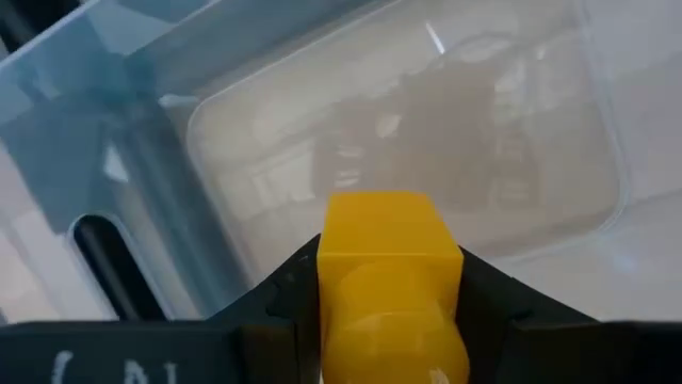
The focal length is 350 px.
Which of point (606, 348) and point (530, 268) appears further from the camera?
point (530, 268)

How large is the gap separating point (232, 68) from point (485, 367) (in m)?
0.148

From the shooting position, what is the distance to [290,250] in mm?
174

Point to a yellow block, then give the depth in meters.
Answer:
(389, 256), 0.073 meters

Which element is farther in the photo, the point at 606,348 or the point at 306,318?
the point at 306,318

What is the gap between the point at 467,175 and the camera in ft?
0.481

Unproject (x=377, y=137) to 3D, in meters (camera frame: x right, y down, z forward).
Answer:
(0.015, -0.025, 0.151)

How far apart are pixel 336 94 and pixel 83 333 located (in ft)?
0.427

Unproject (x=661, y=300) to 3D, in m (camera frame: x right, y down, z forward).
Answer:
(0.133, 0.044, 0.143)

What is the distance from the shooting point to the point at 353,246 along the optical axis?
76mm

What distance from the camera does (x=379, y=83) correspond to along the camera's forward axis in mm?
145

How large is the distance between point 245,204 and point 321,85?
69 millimetres

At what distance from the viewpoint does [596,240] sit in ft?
0.467

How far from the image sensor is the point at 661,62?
123 millimetres

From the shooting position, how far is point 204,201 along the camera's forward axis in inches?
6.94

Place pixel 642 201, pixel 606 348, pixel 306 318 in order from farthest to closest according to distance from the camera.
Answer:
pixel 642 201 > pixel 306 318 > pixel 606 348

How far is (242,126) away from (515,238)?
133mm

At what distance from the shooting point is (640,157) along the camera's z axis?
5.17 inches
